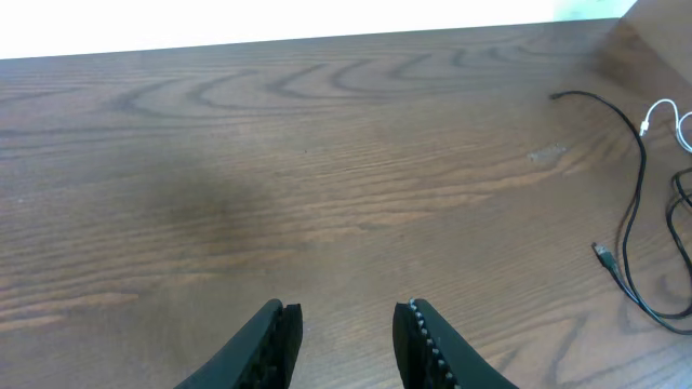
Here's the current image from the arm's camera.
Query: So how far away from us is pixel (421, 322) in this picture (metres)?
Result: That's 0.080 metres.
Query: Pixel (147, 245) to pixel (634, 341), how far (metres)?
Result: Roughly 0.580 metres in a straight line.
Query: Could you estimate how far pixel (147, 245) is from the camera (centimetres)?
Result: Maybe 36.7 centimetres.
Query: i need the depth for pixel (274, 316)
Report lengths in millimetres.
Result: 83 millimetres from the camera.
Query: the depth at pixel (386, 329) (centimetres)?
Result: About 37.5 centimetres.
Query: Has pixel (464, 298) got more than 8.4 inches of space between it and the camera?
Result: yes
